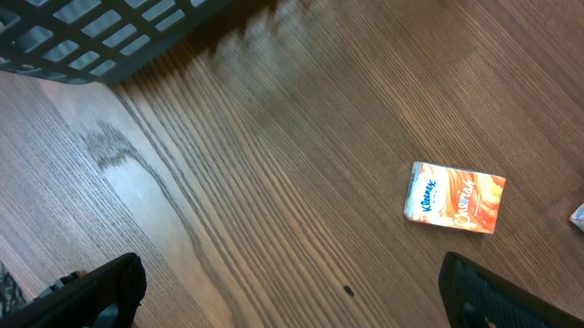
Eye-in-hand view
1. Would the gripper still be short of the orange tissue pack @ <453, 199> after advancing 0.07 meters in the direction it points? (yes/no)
yes
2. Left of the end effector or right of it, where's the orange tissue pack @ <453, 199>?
right
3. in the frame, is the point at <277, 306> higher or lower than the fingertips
lower
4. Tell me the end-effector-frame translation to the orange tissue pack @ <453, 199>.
right: 0.138 meters, down: 0.066 meters, forward: 0.143 meters
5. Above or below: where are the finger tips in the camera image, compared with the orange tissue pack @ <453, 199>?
below
